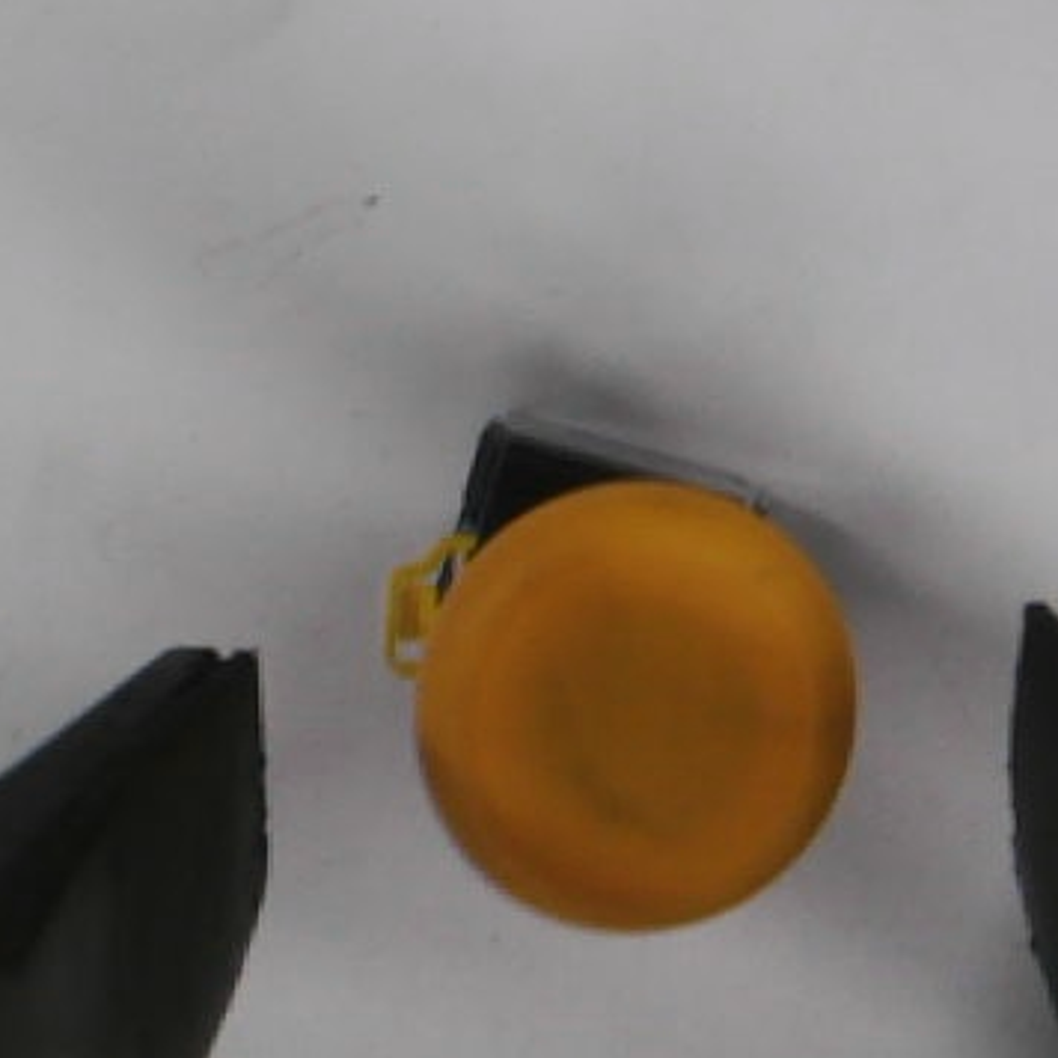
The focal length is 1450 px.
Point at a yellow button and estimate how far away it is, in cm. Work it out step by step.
Pixel: (640, 667)
Edge pixels: (637, 482), (637, 928)
Span in the image = 928 - 482 = 446 px
Actual span: about 3.8 cm
Depth = focal length * actual span / span in the image = 1450 * 3.8 / 446 = 12.4 cm
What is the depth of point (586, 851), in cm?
12.3
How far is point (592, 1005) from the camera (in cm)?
20.2
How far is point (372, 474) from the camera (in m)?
0.194
